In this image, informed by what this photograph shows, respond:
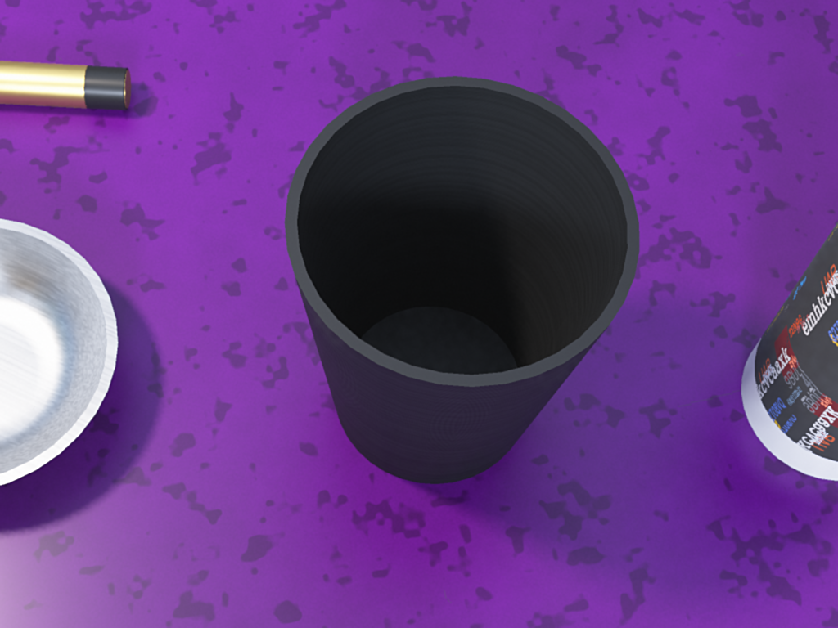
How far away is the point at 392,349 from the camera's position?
1.443 ft

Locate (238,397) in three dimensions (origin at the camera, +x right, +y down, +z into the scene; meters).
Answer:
(-0.056, 0.026, 0.434)

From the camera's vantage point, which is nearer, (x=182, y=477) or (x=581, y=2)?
(x=182, y=477)

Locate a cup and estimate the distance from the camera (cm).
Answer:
(455, 266), 42.8 cm

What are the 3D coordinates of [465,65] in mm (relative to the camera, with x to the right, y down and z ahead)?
(16, -87, 495)

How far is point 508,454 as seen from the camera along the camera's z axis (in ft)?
1.415

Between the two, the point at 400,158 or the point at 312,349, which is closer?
the point at 400,158

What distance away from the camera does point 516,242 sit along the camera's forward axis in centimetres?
40.7

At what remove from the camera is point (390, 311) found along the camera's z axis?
444 mm

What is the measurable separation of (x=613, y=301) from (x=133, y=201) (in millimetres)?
190

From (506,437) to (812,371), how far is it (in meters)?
0.087

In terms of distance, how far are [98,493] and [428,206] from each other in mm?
129

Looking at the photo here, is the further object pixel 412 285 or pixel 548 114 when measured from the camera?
pixel 412 285

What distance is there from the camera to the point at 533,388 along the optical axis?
0.342m

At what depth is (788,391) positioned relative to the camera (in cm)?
40.9

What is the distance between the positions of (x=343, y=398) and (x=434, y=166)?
0.069 metres

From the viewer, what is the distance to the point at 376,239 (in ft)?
1.335

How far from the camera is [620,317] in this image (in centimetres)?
45.5
